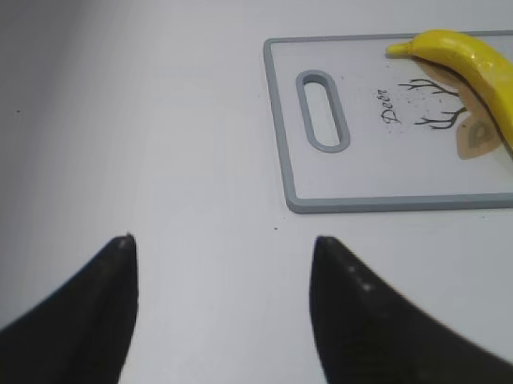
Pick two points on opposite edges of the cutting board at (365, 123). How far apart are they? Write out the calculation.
Physical span ≈ 20.5 cm
Edge pixels: (275, 126), (491, 119)
Span in the image = sqrt((491 - 275)^2 + (126 - 119)^2) = 216 px
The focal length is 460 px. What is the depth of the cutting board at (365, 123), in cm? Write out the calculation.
Distance = focal length * physical span / span in the image = 460 * 20.5 / 216 = 43.7 cm
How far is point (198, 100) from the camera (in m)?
0.48
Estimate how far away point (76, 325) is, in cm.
7.7
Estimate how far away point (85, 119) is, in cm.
46.4
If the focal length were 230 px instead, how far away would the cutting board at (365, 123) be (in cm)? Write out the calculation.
Distance = focal length * physical span / span in the image = 230 * 20.5 / 216 = 21.8 cm
